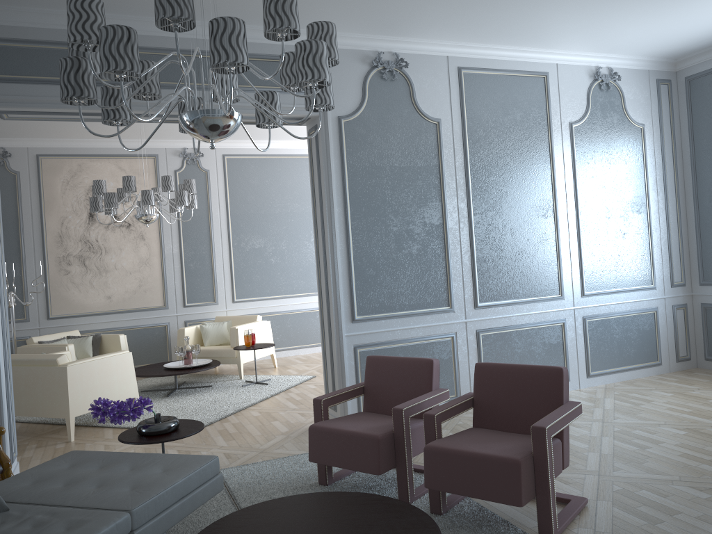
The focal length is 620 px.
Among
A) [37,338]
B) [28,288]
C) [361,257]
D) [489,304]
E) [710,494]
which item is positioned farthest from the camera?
[28,288]

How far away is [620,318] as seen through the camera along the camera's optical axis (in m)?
5.20

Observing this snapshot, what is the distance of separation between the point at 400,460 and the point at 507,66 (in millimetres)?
3275

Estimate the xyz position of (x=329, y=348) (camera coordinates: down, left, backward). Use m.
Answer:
(0.65, 0.18, -4.33)

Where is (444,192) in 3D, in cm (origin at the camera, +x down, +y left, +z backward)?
(-48, -66, -458)

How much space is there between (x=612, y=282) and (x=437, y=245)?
169cm

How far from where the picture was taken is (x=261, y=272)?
7762mm

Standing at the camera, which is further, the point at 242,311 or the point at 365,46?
the point at 242,311

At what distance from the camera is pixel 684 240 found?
551cm

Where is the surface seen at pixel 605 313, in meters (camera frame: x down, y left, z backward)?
(0.48, -2.08, -5.15)

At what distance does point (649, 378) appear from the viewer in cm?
522

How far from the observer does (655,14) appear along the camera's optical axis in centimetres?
431

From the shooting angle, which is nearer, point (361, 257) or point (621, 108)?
point (361, 257)

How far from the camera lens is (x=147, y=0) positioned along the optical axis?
3536mm

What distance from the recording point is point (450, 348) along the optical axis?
4.58 m

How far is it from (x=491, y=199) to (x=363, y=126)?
1174mm

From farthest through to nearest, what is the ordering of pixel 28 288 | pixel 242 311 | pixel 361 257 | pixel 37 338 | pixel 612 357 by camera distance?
pixel 242 311 > pixel 28 288 > pixel 37 338 > pixel 612 357 > pixel 361 257

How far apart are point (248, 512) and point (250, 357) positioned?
14.1 feet

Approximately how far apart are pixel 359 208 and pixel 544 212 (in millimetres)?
1602

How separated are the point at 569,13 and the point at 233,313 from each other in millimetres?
5103

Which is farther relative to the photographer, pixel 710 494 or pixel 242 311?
pixel 242 311

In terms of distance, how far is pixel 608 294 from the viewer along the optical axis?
203 inches

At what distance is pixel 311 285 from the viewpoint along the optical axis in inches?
315
